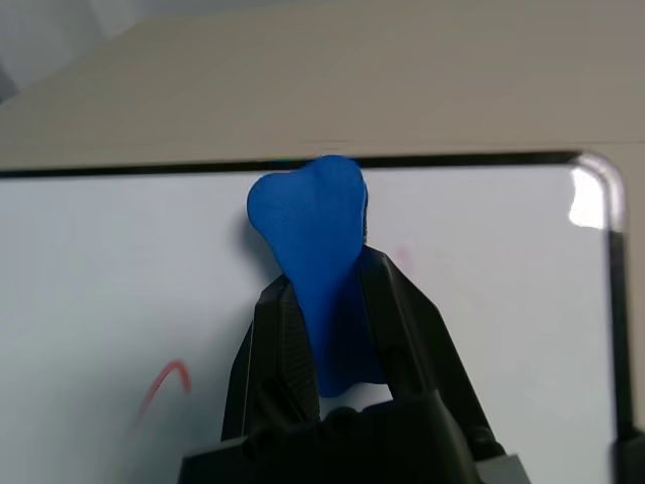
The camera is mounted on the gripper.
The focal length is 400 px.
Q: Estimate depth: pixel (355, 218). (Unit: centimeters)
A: 12.6 centimeters
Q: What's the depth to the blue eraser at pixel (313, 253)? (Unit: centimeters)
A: 12.5 centimeters
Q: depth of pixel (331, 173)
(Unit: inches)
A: 5.0 inches
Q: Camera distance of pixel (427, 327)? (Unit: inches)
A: 3.7 inches
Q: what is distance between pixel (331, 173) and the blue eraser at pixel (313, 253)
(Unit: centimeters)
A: 2.6 centimeters
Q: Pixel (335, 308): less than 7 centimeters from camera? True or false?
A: false
